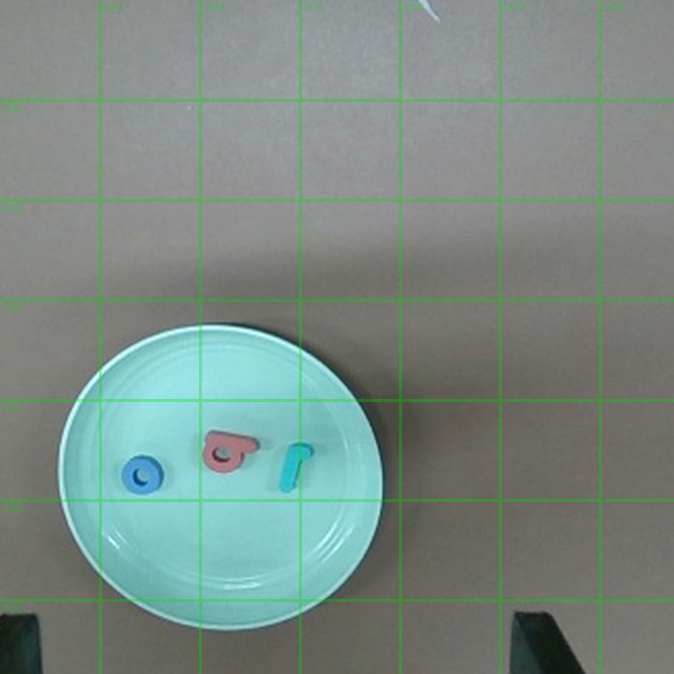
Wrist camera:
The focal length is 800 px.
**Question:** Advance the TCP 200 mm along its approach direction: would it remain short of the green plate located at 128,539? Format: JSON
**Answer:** {"estimate": true}

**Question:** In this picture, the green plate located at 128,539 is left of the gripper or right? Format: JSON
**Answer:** {"estimate": "left"}

